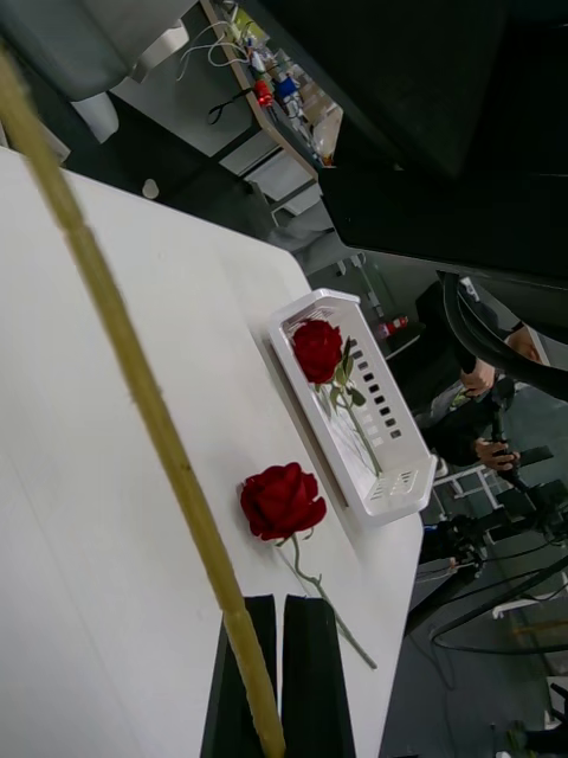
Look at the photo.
Based on the photo, is the red bloom at (275, 501) too wide to grip with fingers that open to 0.051m?
A) No B) Yes
Answer: B
Could you work out how the stem at (296, 566) must move to reach the red bloom at (275, 501), in terms of the camera's left/right, up/down and forward/back?
A) 0.024m to the right / 0.089m up / 0.053m back B) 0.024m to the right / 0.089m down / 0.053m back C) 0.024m to the left / 0.089m down / 0.053m back D) 0.024m to the left / 0.089m up / 0.053m back
Answer: D
